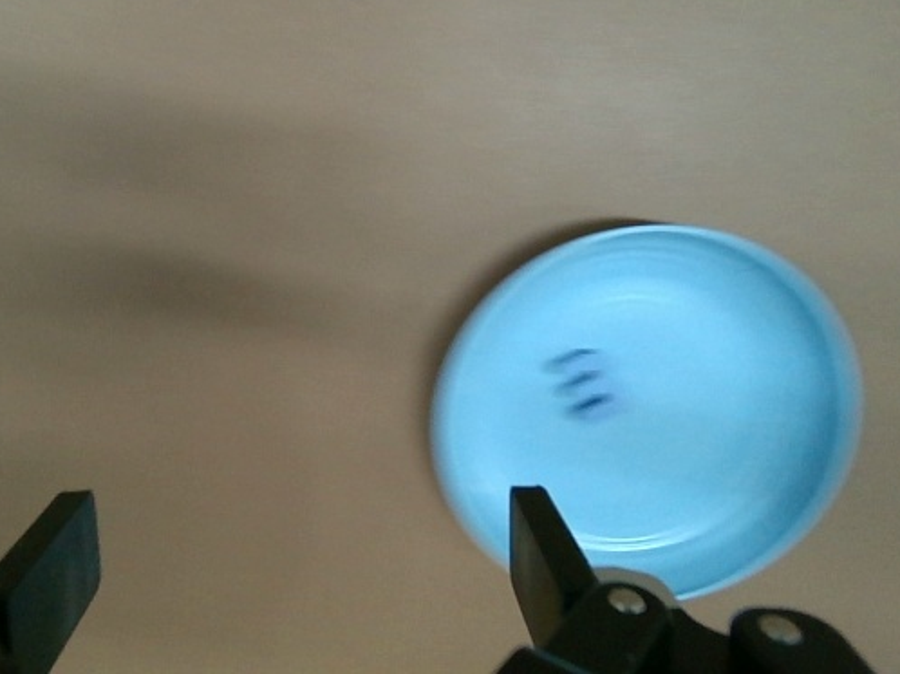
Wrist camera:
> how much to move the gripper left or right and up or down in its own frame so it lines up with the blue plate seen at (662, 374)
16.7 cm to the right / 2.7 cm down
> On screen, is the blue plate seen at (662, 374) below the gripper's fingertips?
no
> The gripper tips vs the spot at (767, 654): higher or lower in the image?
higher
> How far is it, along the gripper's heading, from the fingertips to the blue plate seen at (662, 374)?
18.0 cm
